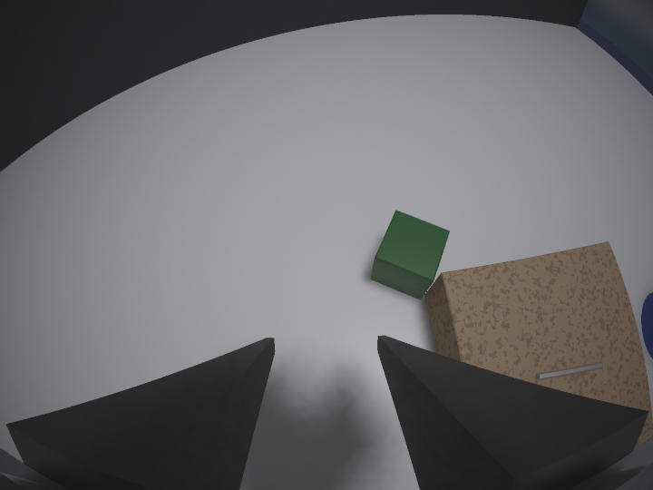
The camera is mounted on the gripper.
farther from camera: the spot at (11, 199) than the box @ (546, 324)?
Yes.

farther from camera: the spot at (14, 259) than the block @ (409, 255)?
Yes.

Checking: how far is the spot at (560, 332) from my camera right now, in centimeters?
15.4cm.

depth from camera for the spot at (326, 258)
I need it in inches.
9.6in.

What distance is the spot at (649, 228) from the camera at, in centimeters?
22.8cm.

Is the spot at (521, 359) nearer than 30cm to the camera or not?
Yes.

